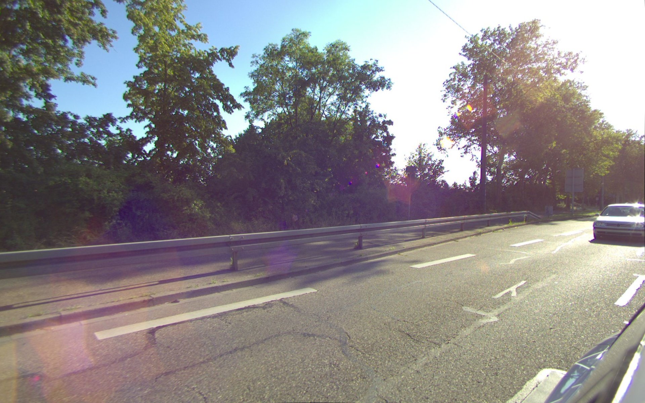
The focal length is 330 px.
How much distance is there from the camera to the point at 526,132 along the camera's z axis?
97.3 ft

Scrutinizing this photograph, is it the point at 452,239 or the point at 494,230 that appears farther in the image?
the point at 494,230

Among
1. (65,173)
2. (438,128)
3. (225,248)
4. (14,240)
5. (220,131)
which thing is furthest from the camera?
(438,128)

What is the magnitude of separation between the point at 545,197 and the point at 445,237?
153 feet

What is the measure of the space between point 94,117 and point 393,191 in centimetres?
1552

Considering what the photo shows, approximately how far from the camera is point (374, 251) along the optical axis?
867 cm

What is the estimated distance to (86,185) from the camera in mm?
7729

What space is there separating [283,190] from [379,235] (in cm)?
384

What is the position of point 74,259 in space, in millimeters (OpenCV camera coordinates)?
(-3266, 800, 4473)

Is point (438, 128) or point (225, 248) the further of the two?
point (438, 128)

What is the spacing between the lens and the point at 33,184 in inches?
298

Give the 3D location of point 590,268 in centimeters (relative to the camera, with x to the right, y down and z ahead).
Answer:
(590, 148, 721)

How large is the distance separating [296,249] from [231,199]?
16.8 feet

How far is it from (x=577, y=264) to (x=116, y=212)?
11.3m

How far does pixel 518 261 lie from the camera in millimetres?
7993

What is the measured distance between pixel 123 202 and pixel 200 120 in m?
6.34

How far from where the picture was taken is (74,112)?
938cm

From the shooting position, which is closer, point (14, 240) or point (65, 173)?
point (14, 240)

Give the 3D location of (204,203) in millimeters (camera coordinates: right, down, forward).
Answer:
(-3610, 173, 10602)

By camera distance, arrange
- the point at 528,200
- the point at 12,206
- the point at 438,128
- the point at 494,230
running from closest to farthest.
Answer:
the point at 12,206 < the point at 494,230 < the point at 438,128 < the point at 528,200

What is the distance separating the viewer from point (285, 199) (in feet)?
40.4

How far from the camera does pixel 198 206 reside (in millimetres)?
9962

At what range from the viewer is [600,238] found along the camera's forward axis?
12.9 metres
